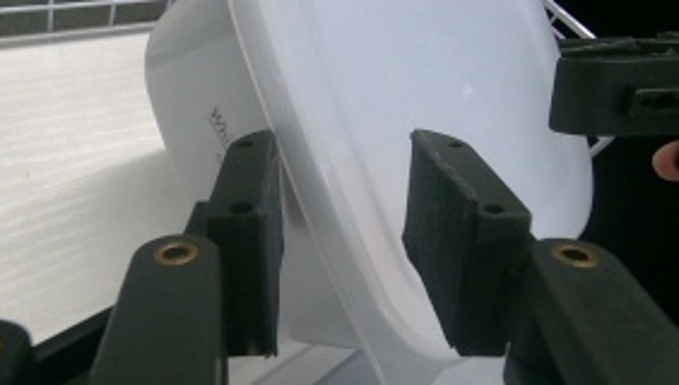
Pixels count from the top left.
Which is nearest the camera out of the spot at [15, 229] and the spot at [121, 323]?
spot at [121, 323]
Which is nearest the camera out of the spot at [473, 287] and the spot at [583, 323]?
spot at [583, 323]
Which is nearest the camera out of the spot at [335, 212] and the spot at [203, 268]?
spot at [203, 268]
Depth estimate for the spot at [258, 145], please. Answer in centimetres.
11.3
